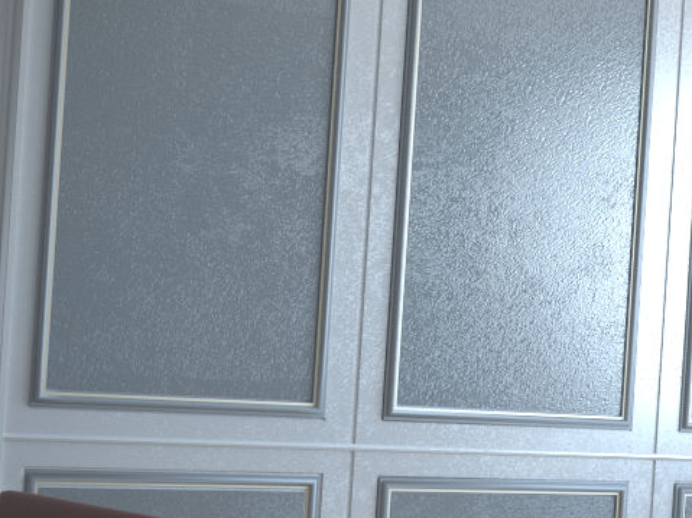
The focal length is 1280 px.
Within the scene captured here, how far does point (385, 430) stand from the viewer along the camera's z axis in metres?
3.59

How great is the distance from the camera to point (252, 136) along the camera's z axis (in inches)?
135

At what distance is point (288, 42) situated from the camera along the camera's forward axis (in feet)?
11.5

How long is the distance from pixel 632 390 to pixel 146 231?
159 centimetres

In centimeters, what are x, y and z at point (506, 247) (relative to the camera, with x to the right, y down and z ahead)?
(46, -3, 378)

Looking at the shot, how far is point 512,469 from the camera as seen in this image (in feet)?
12.4

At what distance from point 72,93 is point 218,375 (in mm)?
827

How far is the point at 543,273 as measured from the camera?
3838 mm

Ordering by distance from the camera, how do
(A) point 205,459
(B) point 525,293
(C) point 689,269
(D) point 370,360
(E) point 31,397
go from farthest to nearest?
(C) point 689,269, (B) point 525,293, (D) point 370,360, (A) point 205,459, (E) point 31,397

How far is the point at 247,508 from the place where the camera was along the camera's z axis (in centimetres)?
340

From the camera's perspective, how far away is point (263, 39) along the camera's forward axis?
3.46 m

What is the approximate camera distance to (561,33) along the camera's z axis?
3.89 meters

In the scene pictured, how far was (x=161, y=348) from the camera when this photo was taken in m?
3.30

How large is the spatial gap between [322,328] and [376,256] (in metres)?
0.26

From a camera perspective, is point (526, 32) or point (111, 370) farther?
point (526, 32)

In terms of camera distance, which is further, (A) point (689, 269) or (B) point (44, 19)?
(A) point (689, 269)

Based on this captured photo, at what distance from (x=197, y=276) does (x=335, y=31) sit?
2.57 feet

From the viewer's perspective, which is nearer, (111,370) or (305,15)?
(111,370)

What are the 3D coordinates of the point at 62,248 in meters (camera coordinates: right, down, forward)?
(-0.71, -0.03, 3.19)

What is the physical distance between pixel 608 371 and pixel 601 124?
0.74 metres

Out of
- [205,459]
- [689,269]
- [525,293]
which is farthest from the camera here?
[689,269]

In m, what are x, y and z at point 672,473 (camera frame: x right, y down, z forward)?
(1.00, 0.66, 4.03)

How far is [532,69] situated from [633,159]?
0.44 metres
